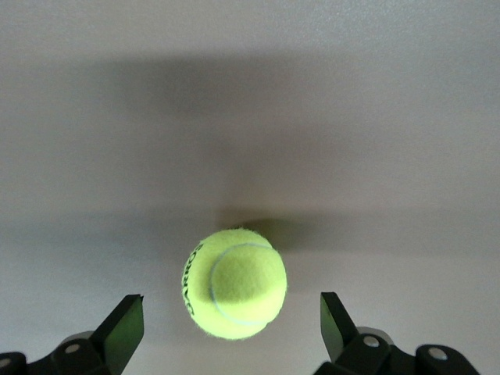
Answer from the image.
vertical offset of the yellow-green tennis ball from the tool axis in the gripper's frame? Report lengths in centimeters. up 1.1 centimetres
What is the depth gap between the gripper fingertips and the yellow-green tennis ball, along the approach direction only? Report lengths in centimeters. 0.5 centimetres
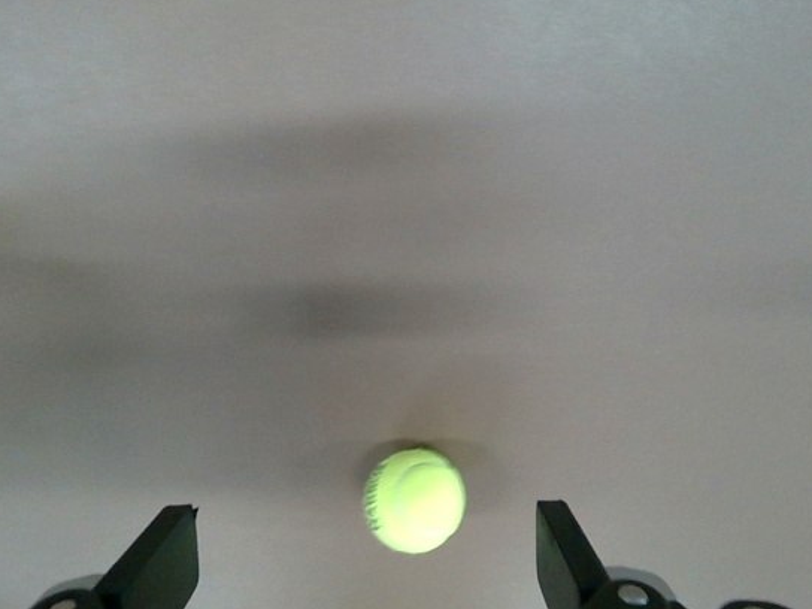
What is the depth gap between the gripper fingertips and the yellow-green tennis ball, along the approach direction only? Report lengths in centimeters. 19.6 centimetres
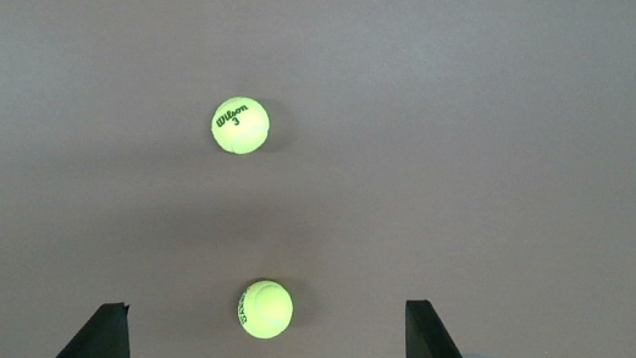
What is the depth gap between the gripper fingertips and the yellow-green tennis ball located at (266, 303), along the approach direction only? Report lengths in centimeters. 38.0 centimetres
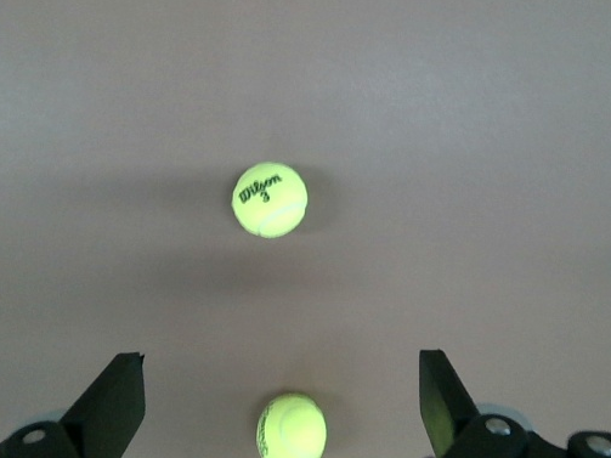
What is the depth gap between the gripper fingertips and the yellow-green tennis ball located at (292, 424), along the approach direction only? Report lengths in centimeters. 25.1 centimetres
